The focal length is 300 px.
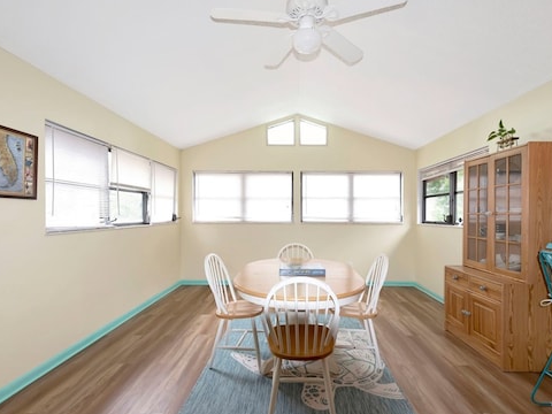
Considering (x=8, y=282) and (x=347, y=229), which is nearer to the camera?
(x=8, y=282)

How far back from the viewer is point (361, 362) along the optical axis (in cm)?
251

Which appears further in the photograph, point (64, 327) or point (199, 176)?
point (199, 176)

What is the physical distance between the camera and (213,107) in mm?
3936

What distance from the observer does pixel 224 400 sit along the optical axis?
203 centimetres

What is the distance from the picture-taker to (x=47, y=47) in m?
2.20

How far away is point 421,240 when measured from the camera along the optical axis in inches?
188

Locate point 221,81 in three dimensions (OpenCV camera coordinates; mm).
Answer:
(-592, -1389, 3305)

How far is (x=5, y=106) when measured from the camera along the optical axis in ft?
6.97

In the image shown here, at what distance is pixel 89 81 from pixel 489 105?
393 cm

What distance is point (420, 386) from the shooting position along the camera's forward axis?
213 centimetres

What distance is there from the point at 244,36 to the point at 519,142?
2.74m

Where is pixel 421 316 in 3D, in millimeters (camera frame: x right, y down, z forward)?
(1773, 1331, 3518)

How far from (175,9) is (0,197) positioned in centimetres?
174

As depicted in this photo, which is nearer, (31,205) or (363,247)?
(31,205)

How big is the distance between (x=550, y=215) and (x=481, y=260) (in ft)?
2.32

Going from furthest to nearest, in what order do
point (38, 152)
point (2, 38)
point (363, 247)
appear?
point (363, 247) > point (38, 152) > point (2, 38)

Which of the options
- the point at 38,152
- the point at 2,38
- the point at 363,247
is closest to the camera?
the point at 2,38

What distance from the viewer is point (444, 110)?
11.3ft

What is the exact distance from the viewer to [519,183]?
233cm

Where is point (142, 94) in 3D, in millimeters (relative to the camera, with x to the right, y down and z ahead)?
(-1389, -1171, 3168)

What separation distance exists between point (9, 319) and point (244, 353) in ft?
5.77

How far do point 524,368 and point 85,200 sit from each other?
413 cm
